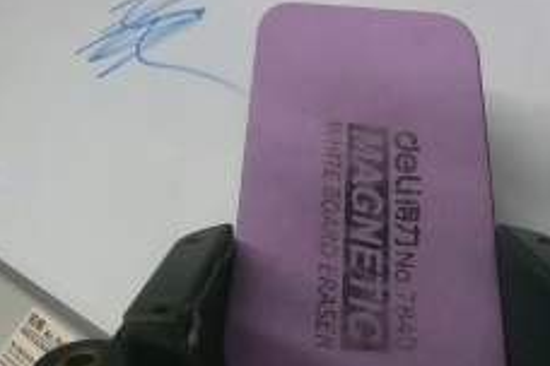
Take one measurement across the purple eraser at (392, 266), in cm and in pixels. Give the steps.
Real size ≈ 4.4 cm
Opposite edges: (235, 266), (495, 266)
Size in pixels = 495 − 235 = 260 px
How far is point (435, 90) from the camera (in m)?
0.100
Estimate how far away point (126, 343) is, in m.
0.069
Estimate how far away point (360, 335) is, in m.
0.085
